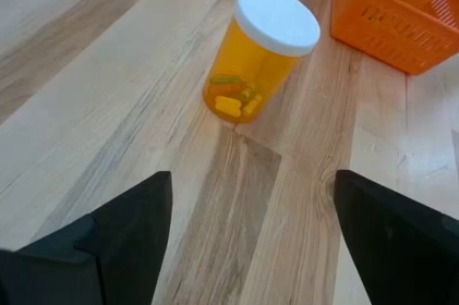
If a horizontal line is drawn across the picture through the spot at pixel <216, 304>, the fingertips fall above it.
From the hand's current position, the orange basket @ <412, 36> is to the right.
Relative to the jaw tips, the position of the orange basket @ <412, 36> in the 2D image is higher.
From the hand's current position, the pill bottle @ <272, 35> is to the right.
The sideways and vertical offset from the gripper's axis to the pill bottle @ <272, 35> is 0.4 inches right and 1.5 inches up.
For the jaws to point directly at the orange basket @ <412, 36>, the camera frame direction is up.
